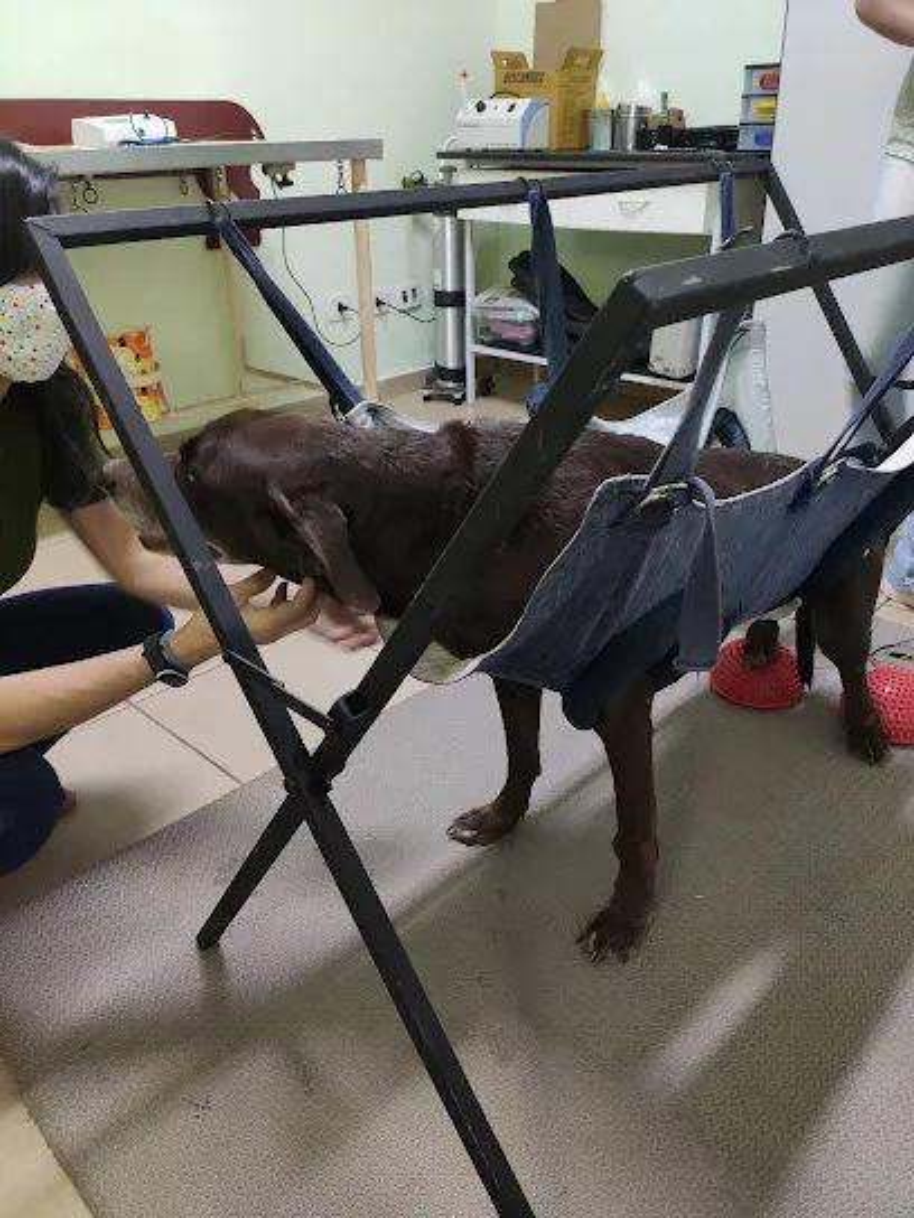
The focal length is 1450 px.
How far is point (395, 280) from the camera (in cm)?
433.2
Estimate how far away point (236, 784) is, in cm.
261.1
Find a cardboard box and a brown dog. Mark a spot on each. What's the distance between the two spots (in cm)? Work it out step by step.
Cardboard box: at (556, 90), depth ≈ 394.6 cm
Brown dog: at (411, 525), depth ≈ 214.7 cm
Difference in the image plane ≈ 132.7 cm
Depth difference = 394.6 - 214.7 = 179.9 cm
Total distance = sqrt(difference in the image plane^2 + depth difference^2) = sqrt(132.7^2 + 179.9^2) = 223.5 cm
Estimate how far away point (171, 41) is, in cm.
361.2
